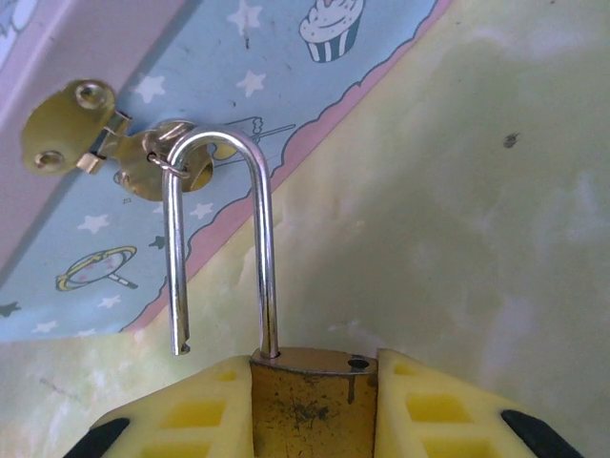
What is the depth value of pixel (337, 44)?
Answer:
about 8.9 centimeters
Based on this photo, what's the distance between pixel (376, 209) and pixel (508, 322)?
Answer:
about 4.3 centimeters
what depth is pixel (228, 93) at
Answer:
about 8.4 centimeters
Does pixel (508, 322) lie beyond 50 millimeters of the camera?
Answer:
yes
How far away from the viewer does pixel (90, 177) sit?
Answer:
about 8.1 centimeters
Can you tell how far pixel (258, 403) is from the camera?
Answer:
about 7.9 centimeters
